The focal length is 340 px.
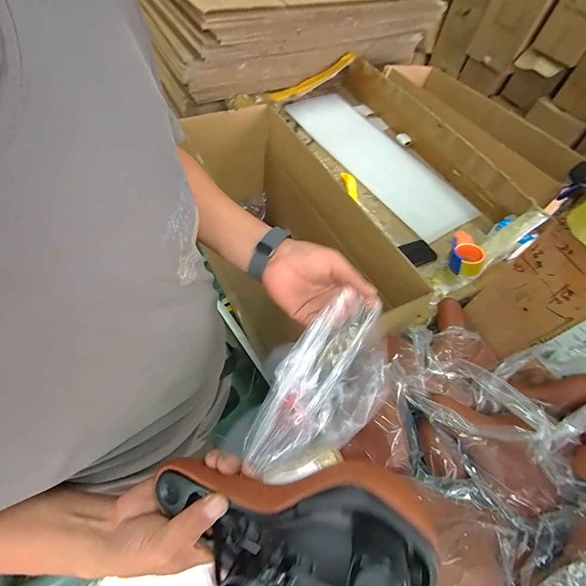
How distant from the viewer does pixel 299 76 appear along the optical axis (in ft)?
4.407

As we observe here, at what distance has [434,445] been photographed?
652mm

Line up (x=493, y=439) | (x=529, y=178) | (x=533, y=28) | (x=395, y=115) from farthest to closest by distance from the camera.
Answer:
(x=533, y=28) → (x=395, y=115) → (x=529, y=178) → (x=493, y=439)

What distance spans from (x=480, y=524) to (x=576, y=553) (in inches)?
4.92

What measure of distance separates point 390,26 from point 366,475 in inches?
64.31

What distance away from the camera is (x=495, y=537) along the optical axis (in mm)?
473

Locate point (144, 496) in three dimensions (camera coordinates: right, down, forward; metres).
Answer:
(-0.144, 0.197, 0.329)

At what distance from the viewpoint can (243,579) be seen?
0.785 feet

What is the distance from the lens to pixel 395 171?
45.83 inches

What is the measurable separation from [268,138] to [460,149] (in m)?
0.630

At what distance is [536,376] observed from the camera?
0.772 metres

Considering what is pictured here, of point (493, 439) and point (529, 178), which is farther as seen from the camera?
point (529, 178)

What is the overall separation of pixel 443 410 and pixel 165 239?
596 millimetres

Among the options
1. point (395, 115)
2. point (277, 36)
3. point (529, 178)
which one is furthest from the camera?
point (395, 115)

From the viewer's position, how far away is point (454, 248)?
36.49 inches

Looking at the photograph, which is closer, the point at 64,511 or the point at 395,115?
the point at 64,511

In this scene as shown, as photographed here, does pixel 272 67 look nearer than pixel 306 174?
No

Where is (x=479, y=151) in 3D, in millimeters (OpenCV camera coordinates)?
(588, -445, 1072)

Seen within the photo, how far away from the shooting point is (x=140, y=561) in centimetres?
29.4

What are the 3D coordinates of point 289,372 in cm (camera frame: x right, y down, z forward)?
(-0.3, 8.4, 36.1)

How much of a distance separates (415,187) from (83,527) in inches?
45.55

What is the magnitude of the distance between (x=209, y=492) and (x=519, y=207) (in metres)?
1.121

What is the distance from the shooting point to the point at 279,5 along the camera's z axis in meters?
1.085
